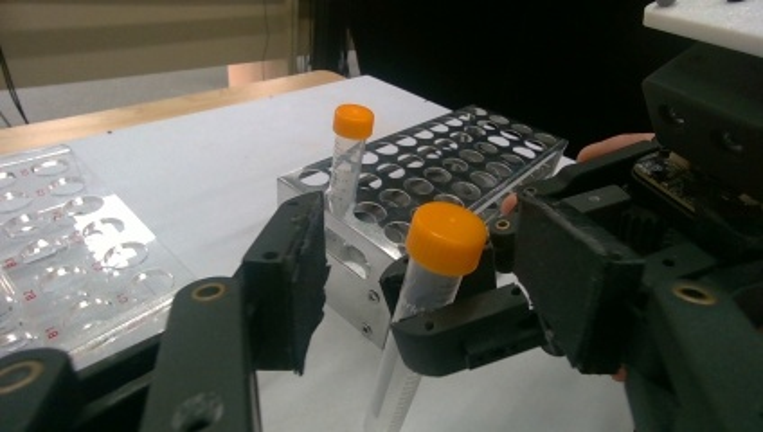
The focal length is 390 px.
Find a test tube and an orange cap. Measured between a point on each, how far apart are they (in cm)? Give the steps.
Test tube: at (353, 116), depth ~ 19.9 cm
Orange cap: at (447, 238), depth ~ 10.1 cm
Offset in the image plane ~ 6.5 cm
Depth offset = 19.9 - 10.1 = 9.8 cm
Distance = sqrt(offset in the image plane**2 + depth offset**2) = sqrt(6.5**2 + 9.8**2) = 11.8 cm
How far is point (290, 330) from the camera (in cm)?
7.9
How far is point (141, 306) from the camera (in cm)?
15.6
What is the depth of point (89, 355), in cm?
14.1
